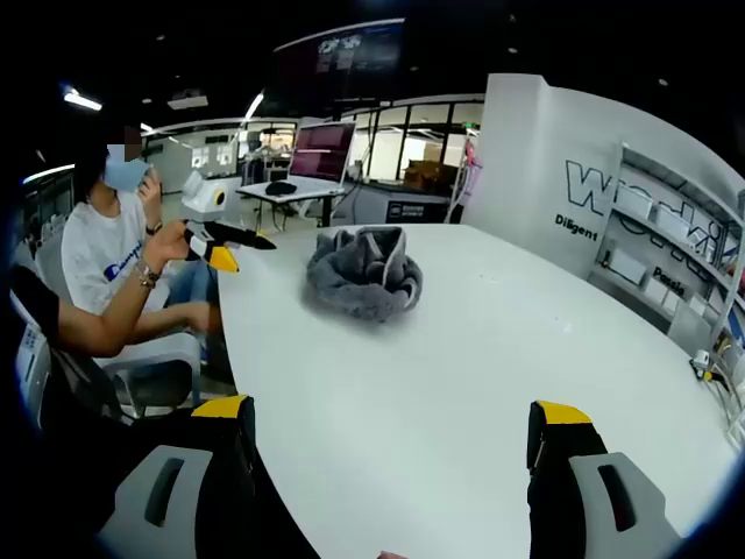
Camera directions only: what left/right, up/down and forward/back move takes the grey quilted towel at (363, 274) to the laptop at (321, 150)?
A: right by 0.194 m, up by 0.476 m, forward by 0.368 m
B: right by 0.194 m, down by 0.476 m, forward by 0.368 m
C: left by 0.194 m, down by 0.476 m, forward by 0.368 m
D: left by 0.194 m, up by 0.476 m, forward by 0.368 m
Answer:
D
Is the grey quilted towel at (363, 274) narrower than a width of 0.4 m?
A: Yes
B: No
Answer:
A
